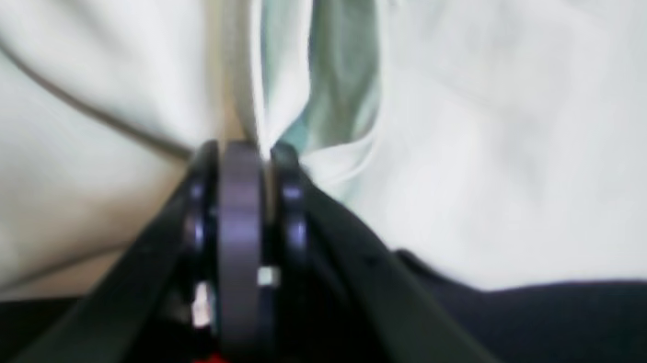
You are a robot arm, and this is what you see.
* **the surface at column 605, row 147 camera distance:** 0.144 m
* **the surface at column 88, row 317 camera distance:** 0.066 m
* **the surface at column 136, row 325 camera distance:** 0.065 m
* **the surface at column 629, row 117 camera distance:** 0.144 m
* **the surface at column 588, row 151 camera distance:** 0.143 m
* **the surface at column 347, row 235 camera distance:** 0.091 m
